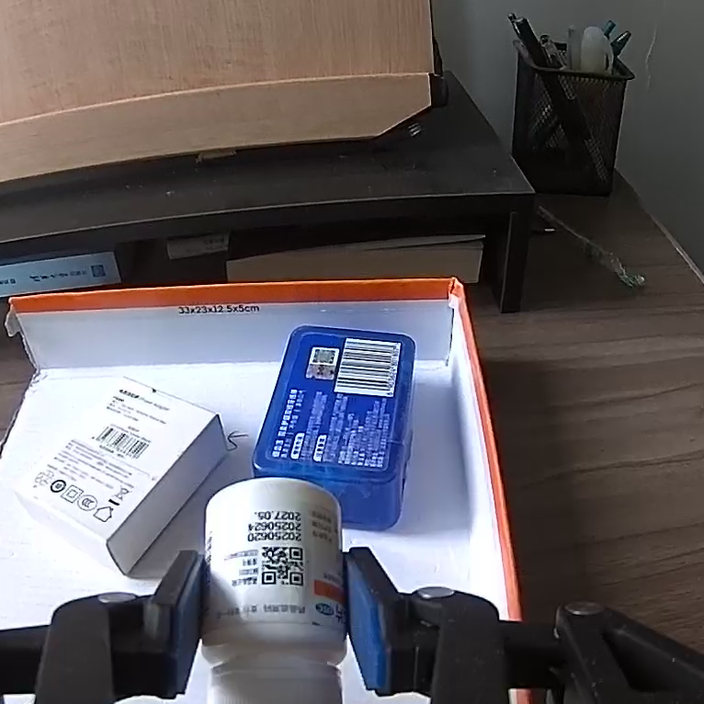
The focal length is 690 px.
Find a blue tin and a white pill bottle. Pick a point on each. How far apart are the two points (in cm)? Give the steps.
Blue tin: at (339, 423), depth ≈ 27.7 cm
White pill bottle: at (272, 567), depth ≈ 12.9 cm
Gap in the image plane ≈ 3.6 cm
Depth gap = 27.7 - 12.9 = 14.8 cm
Straight-line distance = √(gap in the image plane² + depth gap²) = √(3.6² + 14.8²) = 15.2 cm
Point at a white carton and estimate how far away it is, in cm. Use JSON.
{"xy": [122, 470], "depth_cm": 28.0}
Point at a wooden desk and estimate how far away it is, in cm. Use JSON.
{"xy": [677, 493], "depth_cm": 27.2}
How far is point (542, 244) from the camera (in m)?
0.414
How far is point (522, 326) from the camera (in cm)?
36.1
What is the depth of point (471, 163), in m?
0.343
